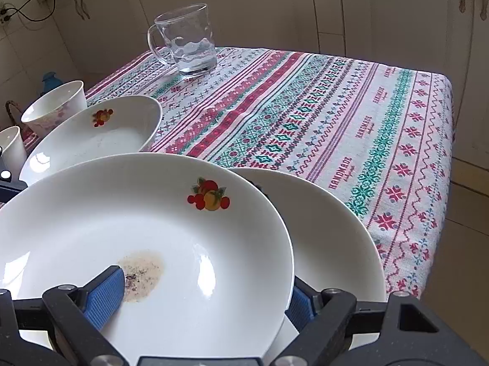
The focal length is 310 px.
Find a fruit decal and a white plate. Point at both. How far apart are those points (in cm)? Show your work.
Fruit decal: at (211, 198), depth ~ 17.9 cm
White plate: at (132, 204), depth ~ 19.8 cm
Gap across the image ~ 5.0 cm
Depth gap = 19.8 - 17.9 = 1.9 cm
Straight-line distance = sqrt(gap across the image**2 + depth gap**2) = sqrt(5.0**2 + 1.9**2) = 5.3 cm
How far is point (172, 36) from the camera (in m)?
0.40
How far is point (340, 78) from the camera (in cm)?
34.0
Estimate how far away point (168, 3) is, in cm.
104.7
